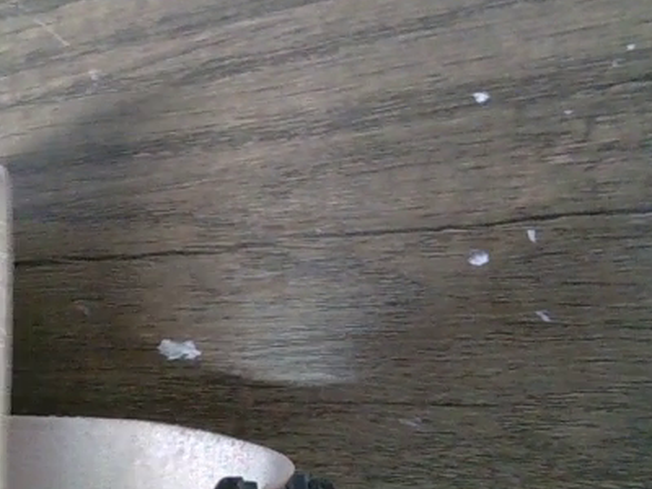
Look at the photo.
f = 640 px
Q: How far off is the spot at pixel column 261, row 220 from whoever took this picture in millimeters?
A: Estimated at 124 mm.
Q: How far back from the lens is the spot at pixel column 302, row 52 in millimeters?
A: It's roughly 123 mm from the lens.
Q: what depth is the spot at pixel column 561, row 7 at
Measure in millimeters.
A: Roughly 110 mm.
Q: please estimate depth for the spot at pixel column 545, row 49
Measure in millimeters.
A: Somewhere near 110 mm.
